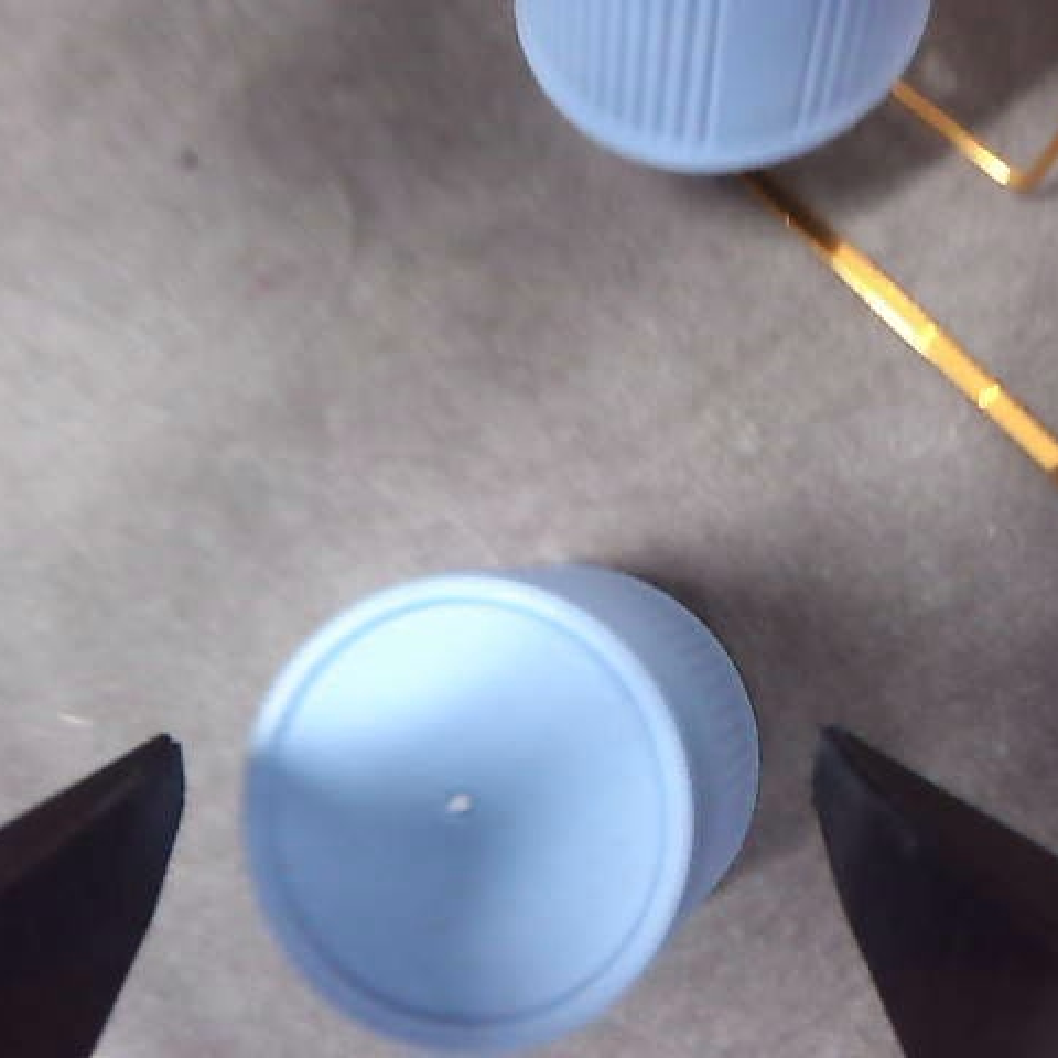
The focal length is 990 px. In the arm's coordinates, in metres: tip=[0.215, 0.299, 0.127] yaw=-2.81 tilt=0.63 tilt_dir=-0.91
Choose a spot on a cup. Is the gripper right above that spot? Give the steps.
Cup: pixel (688, 87)
Where the gripper would land: (505, 764)
Offset right in the image ≈ 0.024 m
Offset up in the image ≈ 0.116 m
Image right, in the arm's axes = (cos(yaw), sin(yaw)) = (cos(-2.81), sin(-2.81)) = (-0.946, -0.326)
Image up, in the arm's axes = (-sin(yaw), cos(yaw)) = (0.326, -0.946)
Move = offset right × image right + offset up × image up = 0.024 × (-0.946, -0.326) + 0.116 × (0.326, -0.946) = (0.015, -0.118) m
New position = tip + move = (0.215, 0.299) + (0.015, -0.118) = (0.230, 0.181) m
Length of the move = √(0.015² + (-0.118)²) = 0.119 m
Lined up (within 0.02 m)? 0.119 ≥ 0.02, so no
